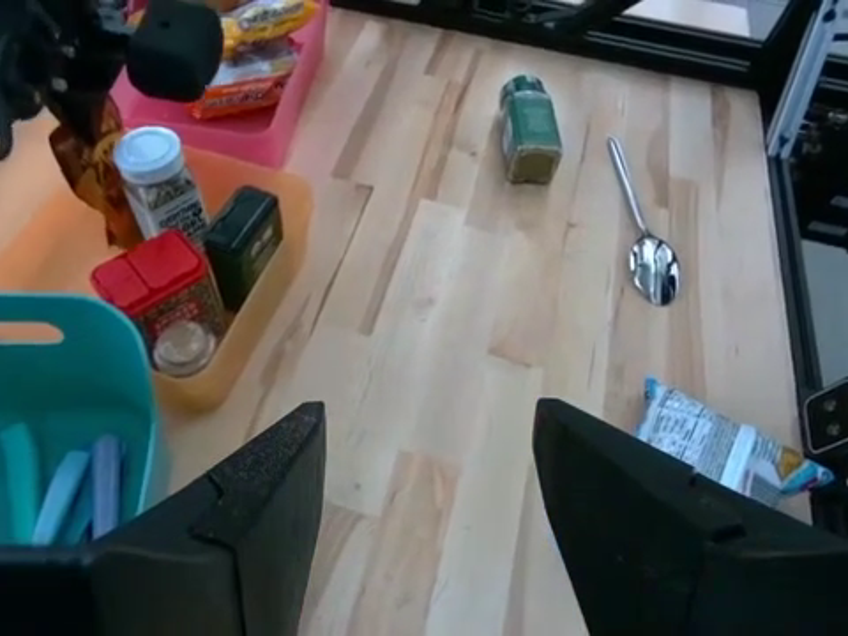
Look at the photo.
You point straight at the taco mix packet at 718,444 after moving 192 mm to the right and 129 mm down.
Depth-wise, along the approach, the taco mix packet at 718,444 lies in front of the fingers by 200 mm.
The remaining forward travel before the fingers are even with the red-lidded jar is 247 mm.
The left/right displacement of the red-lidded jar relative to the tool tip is 153 mm to the left.
